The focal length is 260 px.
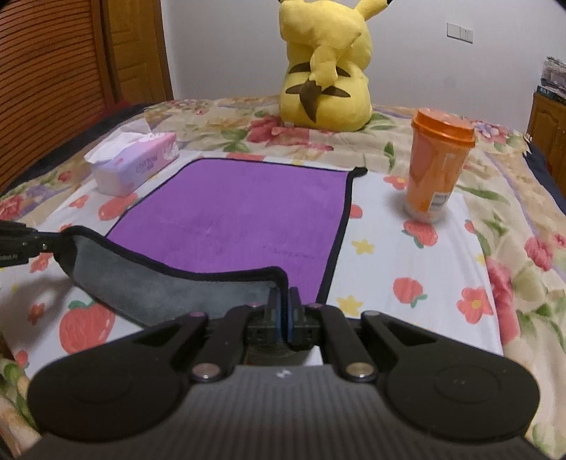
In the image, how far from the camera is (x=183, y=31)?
4.430 ft

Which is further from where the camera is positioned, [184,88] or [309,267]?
[184,88]

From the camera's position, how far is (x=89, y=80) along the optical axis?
2.030 feet

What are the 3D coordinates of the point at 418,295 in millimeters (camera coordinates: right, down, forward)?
(128, 60, 223)

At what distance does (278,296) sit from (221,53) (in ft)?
6.058

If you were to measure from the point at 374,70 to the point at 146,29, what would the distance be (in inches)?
60.63

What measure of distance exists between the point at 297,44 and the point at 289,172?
374 millimetres

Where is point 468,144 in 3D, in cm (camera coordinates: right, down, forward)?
(20.1, -9.6, 22.3)

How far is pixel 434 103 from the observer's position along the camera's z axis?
1.246 meters

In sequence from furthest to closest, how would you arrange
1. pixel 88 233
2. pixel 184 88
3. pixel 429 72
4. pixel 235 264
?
pixel 184 88 → pixel 429 72 → pixel 235 264 → pixel 88 233

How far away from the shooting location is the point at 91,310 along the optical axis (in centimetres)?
21.1

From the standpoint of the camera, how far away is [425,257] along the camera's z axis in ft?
0.856

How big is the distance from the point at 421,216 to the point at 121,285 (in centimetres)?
34.0

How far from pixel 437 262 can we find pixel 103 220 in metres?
0.452

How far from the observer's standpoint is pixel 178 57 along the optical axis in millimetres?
1498

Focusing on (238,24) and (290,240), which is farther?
(238,24)

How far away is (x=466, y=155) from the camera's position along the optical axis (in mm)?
237

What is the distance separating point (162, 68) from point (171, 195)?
1.770 m

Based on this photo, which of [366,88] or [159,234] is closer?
[159,234]

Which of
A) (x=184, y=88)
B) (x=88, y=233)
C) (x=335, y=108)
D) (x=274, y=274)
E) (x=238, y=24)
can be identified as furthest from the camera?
(x=184, y=88)

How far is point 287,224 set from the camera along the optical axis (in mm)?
302

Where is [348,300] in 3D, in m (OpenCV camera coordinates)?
(0.057, 0.061, 0.226)

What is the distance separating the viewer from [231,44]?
1.368 m
